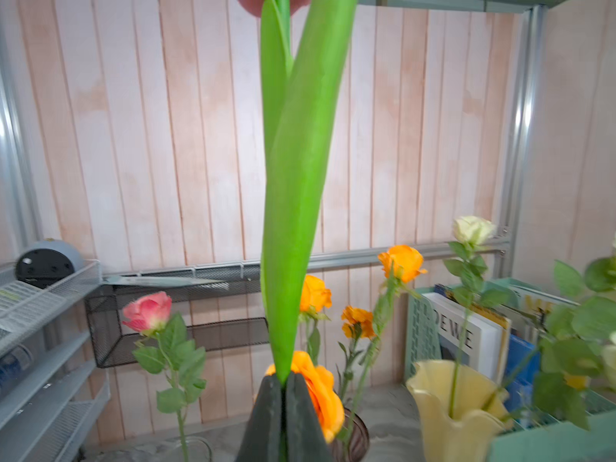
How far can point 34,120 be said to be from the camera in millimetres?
459

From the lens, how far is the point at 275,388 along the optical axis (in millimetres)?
82

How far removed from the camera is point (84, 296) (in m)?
0.43

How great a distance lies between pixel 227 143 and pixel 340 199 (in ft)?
1.01

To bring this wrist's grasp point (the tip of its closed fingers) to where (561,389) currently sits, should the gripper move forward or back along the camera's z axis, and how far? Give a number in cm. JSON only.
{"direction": "forward", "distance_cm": 23.0}

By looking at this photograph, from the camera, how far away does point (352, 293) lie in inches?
28.92

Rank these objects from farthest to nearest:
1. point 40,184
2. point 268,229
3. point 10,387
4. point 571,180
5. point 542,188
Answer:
point 542,188, point 571,180, point 40,184, point 10,387, point 268,229

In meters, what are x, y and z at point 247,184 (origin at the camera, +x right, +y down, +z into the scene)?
(-0.148, -0.103, 0.612)

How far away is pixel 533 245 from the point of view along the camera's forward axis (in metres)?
0.77

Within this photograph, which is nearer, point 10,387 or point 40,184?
point 10,387

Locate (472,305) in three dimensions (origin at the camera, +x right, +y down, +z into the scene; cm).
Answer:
(34.1, 14.7, 57.7)

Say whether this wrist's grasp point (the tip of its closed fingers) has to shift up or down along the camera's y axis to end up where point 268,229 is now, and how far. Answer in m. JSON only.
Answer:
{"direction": "up", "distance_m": 0.053}

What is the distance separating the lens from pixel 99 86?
488 mm

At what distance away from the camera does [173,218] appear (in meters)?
0.57

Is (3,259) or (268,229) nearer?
(268,229)

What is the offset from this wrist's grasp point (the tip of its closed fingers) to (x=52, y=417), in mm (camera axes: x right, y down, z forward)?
(-380, 214, 256)

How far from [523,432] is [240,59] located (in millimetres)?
912

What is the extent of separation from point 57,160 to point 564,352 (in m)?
0.85

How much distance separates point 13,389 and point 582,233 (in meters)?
1.14

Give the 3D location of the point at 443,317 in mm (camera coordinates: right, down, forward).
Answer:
(302, 185, 616)

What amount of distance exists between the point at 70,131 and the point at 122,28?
0.22 meters

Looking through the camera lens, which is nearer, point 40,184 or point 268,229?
point 268,229

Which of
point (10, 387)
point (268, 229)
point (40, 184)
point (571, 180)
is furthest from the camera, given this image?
point (571, 180)

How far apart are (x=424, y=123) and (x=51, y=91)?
2.781 feet

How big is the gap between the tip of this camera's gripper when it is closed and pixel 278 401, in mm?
19

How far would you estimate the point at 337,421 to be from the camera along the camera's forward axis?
0.23 meters

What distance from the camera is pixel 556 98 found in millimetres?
716
